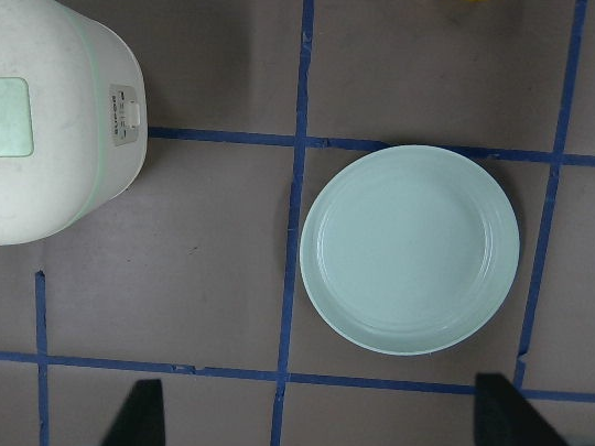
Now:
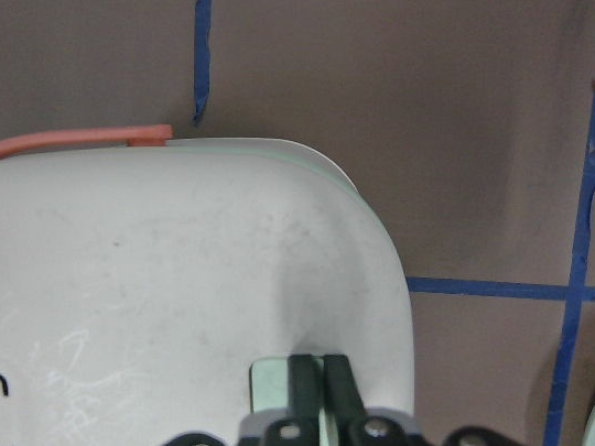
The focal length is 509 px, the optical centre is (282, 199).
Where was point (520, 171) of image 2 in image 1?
[258, 52]
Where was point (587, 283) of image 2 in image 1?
[308, 134]
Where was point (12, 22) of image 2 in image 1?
out of view
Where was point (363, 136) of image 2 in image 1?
[150, 24]
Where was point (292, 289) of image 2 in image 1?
[2, 38]
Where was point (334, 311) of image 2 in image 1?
[25, 52]
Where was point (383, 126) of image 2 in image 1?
[164, 18]
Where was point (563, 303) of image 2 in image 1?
[293, 148]
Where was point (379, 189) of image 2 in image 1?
[163, 64]
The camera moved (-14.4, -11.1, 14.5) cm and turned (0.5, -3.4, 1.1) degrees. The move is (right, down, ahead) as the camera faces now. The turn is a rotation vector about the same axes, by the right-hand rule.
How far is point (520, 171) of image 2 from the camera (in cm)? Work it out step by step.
Match in image 1: (258, 52)
Lens distortion: small
Corrected for the turn = (258, 52) rotated by (-0.5, 3.4, -1.1) degrees = (285, 57)
Shift in x = 285 - 520 = -235 px
Pixels from centre = 285 - 282 = 3 px
Depth = (focal length * move right - pixels from centre * move ahead) / shift = (509 * (-14.4) - 3 * 14.5) / (-235) = (-7329.6 - 43.5) / (-235) = -7373.1 / (-235) = 31.4 cm
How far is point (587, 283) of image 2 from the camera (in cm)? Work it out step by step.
Match in image 1: (308, 134)
Lens distortion: small
Corrected for the turn = (308, 134) rotated by (-0.5, 3.4, -1.1) degrees = (337, 137)
Shift in x = 337 - 587 = -250 px
Pixels from centre = 337 - 282 = 55 px
Depth = (focal length * move right - pixels from centre * move ahead) / shift = (509 * (-14.4) - 55 * 14.5) / (-250) = (-7329.6 - 797.5) / (-250) = -8127.1 / (-250) = 32.5 cm
